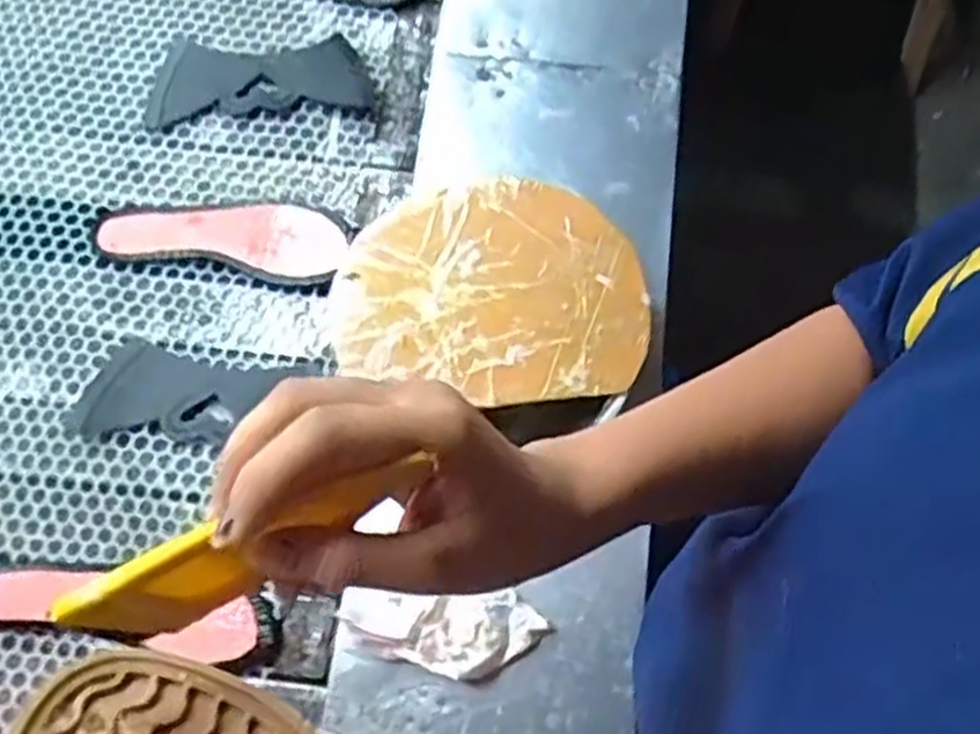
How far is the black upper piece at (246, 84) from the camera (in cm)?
83.4
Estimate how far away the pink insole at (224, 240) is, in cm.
77.7
